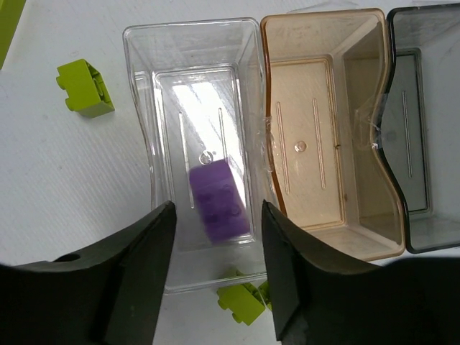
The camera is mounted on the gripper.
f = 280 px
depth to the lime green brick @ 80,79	190 millimeters
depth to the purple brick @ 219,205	198 millimeters
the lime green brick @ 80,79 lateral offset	96 millimeters left
